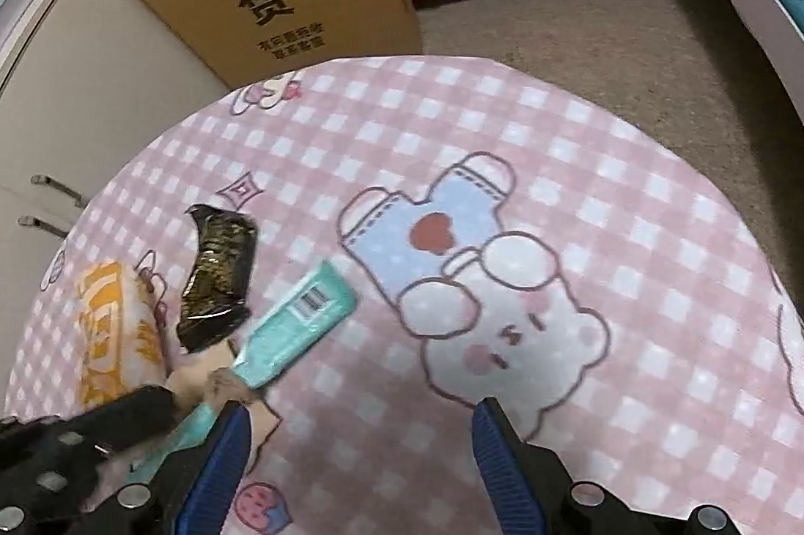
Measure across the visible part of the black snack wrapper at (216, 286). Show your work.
Real span: about 7.0 cm
Endpoints: (211, 344), (223, 210)
Span in pixels = sqrt((223 - 211)^2 + (344 - 210)^2) = 135 px
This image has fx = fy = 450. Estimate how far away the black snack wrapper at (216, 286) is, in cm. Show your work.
Distance from the camera = focal length * real span / span in pixels = 450 * 7.0 / 135 = 23.3 cm
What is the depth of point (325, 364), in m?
0.20
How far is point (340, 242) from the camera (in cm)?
21.6
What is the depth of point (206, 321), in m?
0.22
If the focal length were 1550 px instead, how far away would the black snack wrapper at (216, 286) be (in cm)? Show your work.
Distance from the camera = focal length * real span / span in pixels = 1550 * 7.0 / 135 = 80.4 cm
